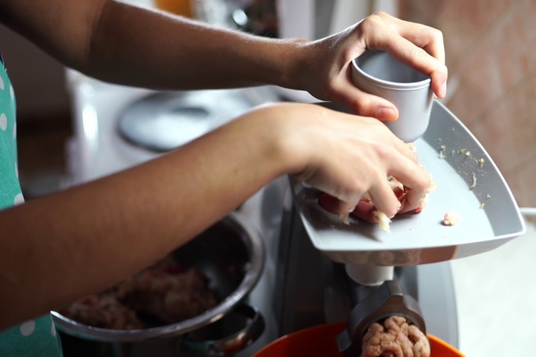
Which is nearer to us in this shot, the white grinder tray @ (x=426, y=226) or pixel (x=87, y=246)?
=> pixel (x=87, y=246)
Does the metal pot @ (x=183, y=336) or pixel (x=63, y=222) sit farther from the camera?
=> the metal pot @ (x=183, y=336)
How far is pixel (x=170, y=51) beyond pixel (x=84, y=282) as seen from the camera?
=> roughly 23.6 cm
